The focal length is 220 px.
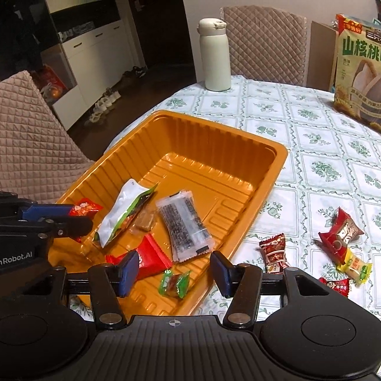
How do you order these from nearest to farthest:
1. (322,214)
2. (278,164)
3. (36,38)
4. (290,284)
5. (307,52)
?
1. (290,284)
2. (278,164)
3. (322,214)
4. (307,52)
5. (36,38)

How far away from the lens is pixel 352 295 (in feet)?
0.60

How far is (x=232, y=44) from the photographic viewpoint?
35.98 inches

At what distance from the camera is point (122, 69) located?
2.43 m

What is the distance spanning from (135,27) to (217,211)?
3158 mm

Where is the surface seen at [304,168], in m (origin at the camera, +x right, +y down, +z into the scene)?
(0.181, -0.037, 0.314)

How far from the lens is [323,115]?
1.334 feet

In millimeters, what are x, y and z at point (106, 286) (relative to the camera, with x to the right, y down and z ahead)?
(-31, 36, 73)

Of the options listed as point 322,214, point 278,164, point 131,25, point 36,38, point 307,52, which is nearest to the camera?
point 278,164

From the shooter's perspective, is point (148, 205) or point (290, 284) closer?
point (290, 284)

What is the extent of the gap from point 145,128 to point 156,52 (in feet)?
9.71

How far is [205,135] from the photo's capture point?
0.31 m

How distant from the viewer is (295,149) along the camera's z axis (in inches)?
13.55

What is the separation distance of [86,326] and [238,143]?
0.27m

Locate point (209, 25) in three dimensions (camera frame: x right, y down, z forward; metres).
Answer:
(0.048, -0.360, 0.380)

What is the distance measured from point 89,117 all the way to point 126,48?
4.005 ft

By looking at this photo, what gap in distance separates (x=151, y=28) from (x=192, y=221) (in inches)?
120.71

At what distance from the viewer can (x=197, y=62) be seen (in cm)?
126.3

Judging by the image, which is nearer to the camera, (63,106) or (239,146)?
(239,146)

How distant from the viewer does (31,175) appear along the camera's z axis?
2.197ft

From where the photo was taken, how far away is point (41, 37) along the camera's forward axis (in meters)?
1.30

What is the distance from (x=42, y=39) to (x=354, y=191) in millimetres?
2394

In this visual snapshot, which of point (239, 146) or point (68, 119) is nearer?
point (239, 146)
